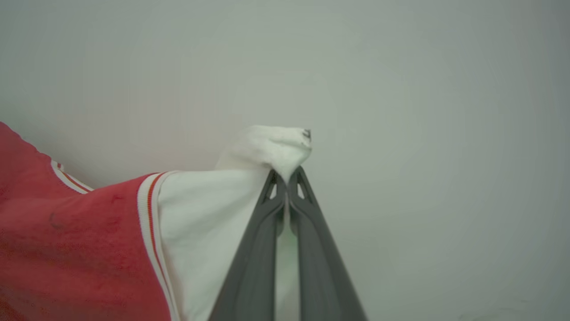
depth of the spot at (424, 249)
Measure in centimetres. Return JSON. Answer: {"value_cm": 30.8}
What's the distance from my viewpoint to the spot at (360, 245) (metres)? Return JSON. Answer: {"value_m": 0.311}
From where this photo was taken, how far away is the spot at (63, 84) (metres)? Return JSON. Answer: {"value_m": 0.266}
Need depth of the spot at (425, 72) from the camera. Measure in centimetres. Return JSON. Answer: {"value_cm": 23.4}
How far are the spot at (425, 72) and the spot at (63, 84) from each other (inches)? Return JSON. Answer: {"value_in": 17.2}
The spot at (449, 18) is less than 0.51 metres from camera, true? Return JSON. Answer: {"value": true}
